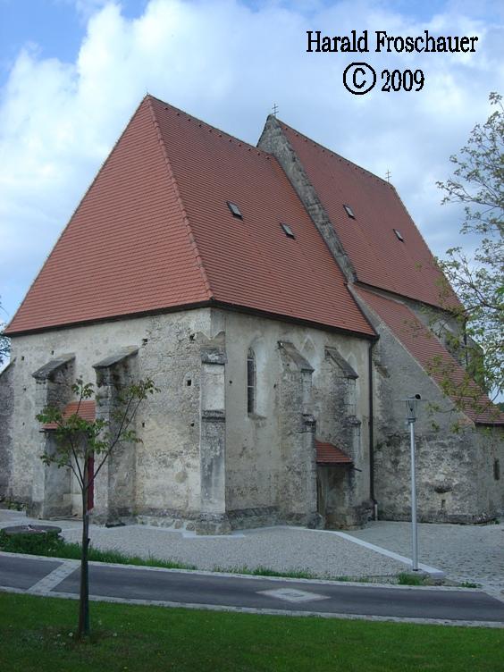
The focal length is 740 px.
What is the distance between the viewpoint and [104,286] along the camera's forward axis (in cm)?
2291

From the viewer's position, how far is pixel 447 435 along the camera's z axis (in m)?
25.3

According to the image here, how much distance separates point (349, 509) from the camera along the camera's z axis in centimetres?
2373

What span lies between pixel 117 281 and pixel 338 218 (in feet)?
37.0

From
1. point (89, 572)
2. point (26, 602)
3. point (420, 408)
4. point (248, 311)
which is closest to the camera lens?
point (26, 602)

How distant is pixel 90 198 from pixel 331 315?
9355 mm

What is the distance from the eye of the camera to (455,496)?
24844 mm

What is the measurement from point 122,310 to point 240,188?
7401 mm

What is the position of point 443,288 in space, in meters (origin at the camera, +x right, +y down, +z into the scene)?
(4.02, -1.00, 15.55)

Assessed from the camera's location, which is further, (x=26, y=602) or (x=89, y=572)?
(x=89, y=572)

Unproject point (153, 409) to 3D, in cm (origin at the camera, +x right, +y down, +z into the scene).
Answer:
(-278, 208, 2088)

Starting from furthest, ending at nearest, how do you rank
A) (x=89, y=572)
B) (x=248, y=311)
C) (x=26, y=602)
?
(x=248, y=311), (x=89, y=572), (x=26, y=602)

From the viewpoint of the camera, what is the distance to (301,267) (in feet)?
84.6

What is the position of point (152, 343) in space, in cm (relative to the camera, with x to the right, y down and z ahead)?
(-285, 22, 2117)

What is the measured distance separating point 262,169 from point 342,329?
7912 mm

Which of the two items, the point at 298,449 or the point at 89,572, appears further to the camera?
the point at 298,449

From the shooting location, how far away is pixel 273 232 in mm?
25938

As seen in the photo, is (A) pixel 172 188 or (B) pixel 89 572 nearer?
(B) pixel 89 572

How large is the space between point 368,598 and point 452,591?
2.09 m

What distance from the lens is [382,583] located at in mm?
13969

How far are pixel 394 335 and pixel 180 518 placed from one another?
11.2 meters

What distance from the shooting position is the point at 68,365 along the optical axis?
76.1 ft

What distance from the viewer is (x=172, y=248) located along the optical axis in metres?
21.8
